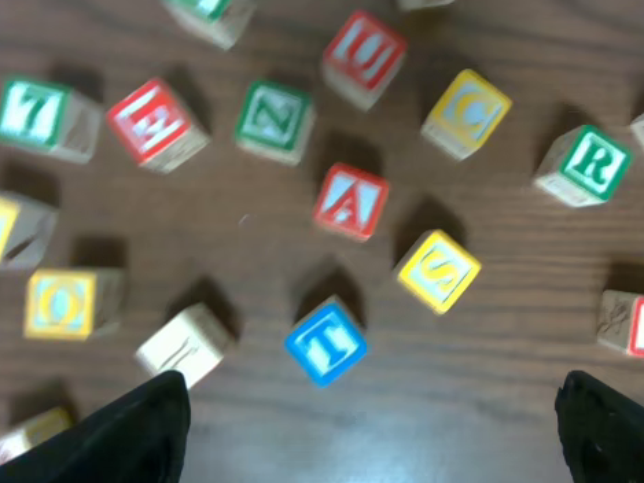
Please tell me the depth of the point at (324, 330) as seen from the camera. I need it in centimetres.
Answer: About 21.5 centimetres
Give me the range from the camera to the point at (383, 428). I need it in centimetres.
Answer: About 24.3 centimetres
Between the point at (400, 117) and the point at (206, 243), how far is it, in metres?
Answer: About 0.126 metres
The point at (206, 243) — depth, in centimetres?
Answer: About 25.0 centimetres
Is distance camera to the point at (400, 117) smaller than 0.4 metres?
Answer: Yes
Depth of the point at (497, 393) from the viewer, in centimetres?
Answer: About 23.9 centimetres
